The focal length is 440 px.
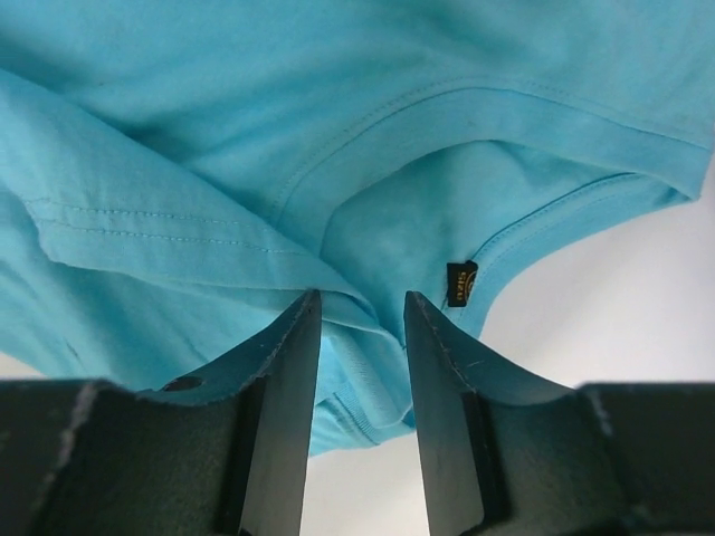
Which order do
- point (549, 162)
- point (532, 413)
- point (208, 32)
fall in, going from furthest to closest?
point (549, 162), point (208, 32), point (532, 413)

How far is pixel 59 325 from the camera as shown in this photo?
0.140 meters

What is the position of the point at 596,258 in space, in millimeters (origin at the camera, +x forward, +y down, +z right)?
(181, -11, 103)

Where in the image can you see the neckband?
(370,134)

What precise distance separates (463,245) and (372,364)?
2.50 inches

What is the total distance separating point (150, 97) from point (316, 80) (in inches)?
2.01

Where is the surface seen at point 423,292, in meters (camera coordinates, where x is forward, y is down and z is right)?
(0.164, 0.004, 0.022)

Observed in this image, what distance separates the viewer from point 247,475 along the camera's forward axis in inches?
2.65

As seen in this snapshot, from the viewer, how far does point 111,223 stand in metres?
0.116

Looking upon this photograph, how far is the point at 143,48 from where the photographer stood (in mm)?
115

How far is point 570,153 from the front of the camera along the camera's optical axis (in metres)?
0.149

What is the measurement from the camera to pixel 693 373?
219mm

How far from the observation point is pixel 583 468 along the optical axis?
0.109 ft

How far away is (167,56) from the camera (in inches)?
4.59

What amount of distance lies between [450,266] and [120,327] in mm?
125

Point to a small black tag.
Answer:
(459, 283)

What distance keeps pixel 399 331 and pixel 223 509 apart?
0.390 ft

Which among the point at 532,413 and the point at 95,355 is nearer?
the point at 532,413
